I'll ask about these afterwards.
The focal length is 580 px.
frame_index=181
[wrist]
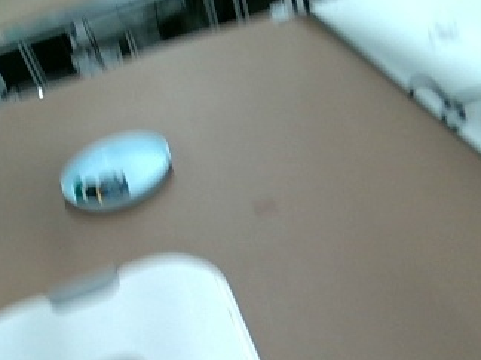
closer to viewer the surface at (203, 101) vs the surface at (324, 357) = surface at (324, 357)
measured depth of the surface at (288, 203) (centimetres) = 78.8
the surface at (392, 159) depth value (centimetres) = 82.3
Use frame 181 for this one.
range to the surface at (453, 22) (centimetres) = 112.9
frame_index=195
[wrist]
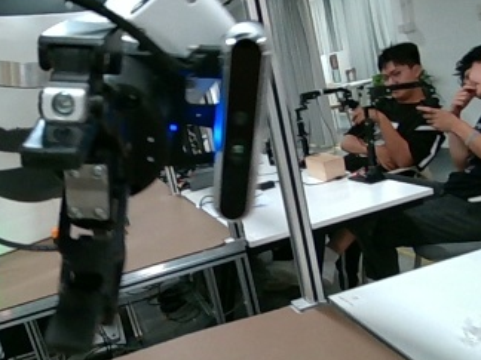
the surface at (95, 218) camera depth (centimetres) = 27.9
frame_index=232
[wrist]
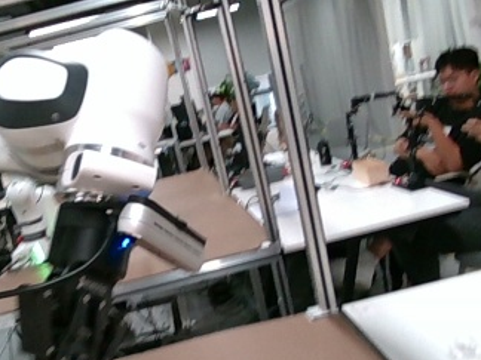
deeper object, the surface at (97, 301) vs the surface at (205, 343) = surface at (205, 343)
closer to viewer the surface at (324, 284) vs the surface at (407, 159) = surface at (324, 284)
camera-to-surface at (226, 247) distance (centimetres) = 220.4
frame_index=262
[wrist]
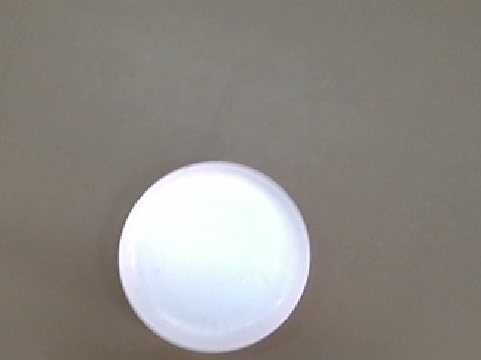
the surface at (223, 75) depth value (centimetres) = 57.0
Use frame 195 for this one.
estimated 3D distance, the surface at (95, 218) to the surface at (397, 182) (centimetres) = 230.7
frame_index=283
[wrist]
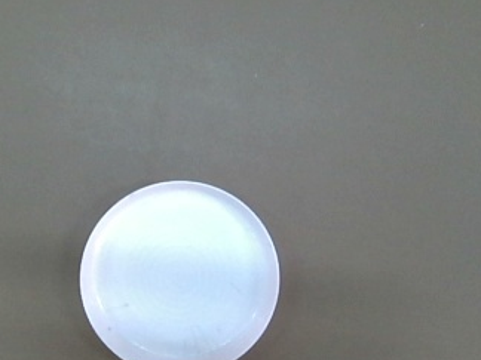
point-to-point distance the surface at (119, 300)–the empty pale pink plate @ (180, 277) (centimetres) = 6.2
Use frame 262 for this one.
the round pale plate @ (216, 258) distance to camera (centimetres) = 57.1
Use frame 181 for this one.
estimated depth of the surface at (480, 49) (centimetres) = 102.6
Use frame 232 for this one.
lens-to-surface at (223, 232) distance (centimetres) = 243.9
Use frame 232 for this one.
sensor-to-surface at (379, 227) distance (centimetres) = 225.9
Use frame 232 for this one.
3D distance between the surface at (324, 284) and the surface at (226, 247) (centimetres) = 82.5
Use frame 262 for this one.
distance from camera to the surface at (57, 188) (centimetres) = 56.0
